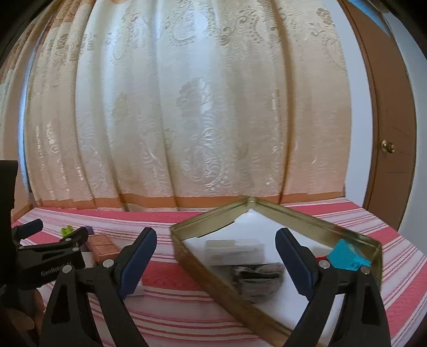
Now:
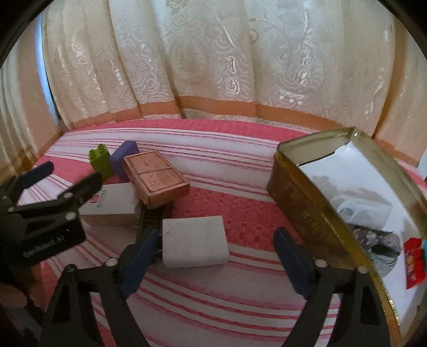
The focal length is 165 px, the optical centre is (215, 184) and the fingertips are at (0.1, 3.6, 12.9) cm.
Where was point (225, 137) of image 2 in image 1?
[152, 225]
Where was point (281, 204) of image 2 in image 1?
[181, 264]
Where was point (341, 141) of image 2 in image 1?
[241, 210]
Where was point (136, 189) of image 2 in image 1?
[93, 254]
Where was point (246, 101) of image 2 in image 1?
[166, 196]
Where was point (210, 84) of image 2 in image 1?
[141, 185]
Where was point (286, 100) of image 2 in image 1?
[196, 190]
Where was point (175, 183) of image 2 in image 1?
[114, 251]
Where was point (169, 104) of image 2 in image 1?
[115, 200]
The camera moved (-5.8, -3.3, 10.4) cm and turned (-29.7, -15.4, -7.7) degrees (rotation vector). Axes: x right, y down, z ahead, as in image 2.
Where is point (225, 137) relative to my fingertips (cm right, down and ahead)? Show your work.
Same point in image 1: (152, 225)
Lens distortion: too large to triangulate
Estimated depth ≈ 25.0 cm
Right of the camera ≈ 1.7 cm
Down from the camera ≈ -7.3 cm
Offset = (right, down, depth) - fingertips = (1.7, -7.3, 25.0) - (0.1, 3.6, 12.9) = (1.6, -10.9, 12.1) cm
Between the fingers? no
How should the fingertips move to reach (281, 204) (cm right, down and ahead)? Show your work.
Same point in image 1: (181, 264)
Lens distortion: too large to triangulate
Estimated depth ≈ 15.2 cm
Right of the camera ≈ 6.5 cm
Down from the camera ≈ 2.1 cm
Offset = (right, down, depth) - fingertips = (6.5, 2.1, 15.2) - (0.1, 3.6, 12.9) = (6.4, -1.5, 2.3) cm
Between the fingers? no
